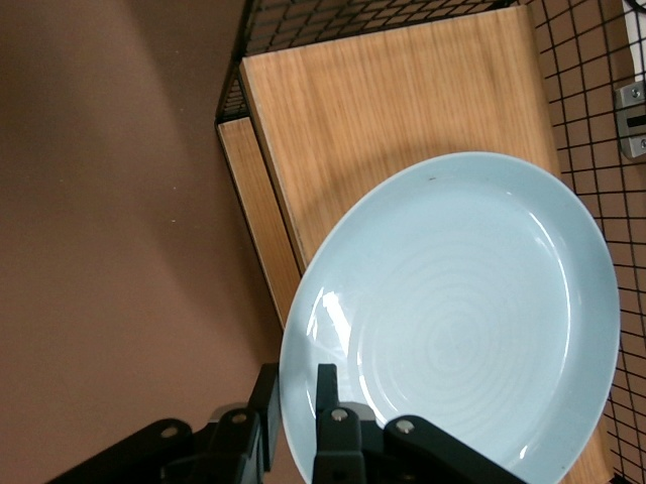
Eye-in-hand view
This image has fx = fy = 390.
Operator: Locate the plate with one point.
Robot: (464, 314)
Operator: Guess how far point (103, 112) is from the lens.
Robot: approximately 11.1 inches
